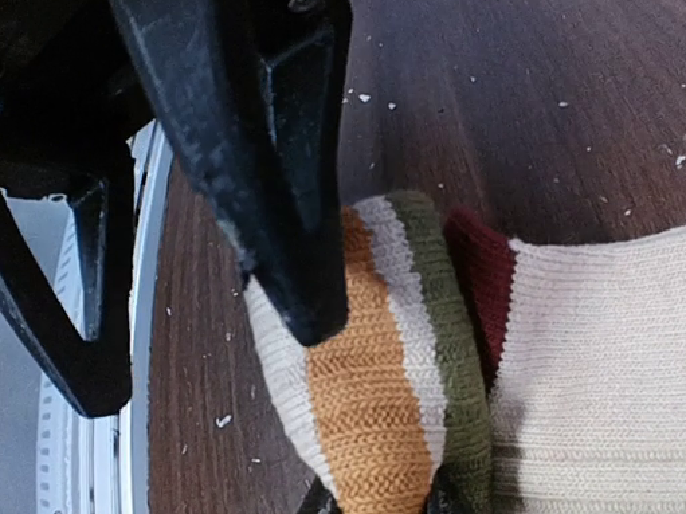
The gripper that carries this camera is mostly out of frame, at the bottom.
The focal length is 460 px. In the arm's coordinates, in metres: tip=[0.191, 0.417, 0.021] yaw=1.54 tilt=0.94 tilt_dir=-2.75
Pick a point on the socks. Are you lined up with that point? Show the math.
Socks: at (642, 369)
Spot straight below the gripper: (422, 481)
Offset right in the picture ~ 0.056 m
Offset up in the picture ~ 0.021 m
Picture right, in the arm's axes = (cos(yaw), sin(yaw)) = (cos(1.54), sin(1.54)) = (0.031, 1.000)
Picture up, in the arm's axes = (-sin(yaw), cos(yaw)) = (-1.000, 0.031)
Move = offset right * picture right + offset up * picture up = 0.056 * (0.031, 1.000) + 0.021 * (-1.000, 0.031) = (-0.019, 0.057) m
Target = tip + move = (0.191, 0.417) + (-0.019, 0.057) = (0.172, 0.474) m
Length of the move = sqrt((-0.019)**2 + 0.057**2) = 0.060 m
Lined up (within 0.02 m)? 0.060 >= 0.02, so no
